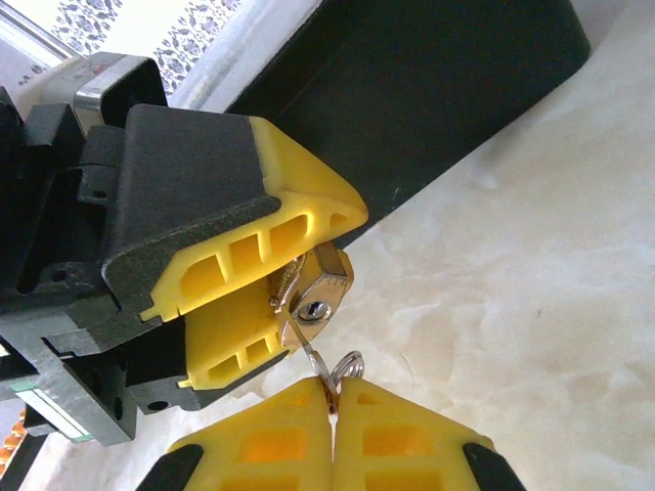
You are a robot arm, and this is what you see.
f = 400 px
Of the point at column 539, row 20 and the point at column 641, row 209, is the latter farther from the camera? No
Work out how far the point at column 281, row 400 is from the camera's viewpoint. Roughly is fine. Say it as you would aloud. Eight centimetres
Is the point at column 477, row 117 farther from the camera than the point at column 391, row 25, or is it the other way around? The point at column 477, row 117
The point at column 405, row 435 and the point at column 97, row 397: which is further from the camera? The point at column 97, row 397
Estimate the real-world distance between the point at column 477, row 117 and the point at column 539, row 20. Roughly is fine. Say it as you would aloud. Four centimetres
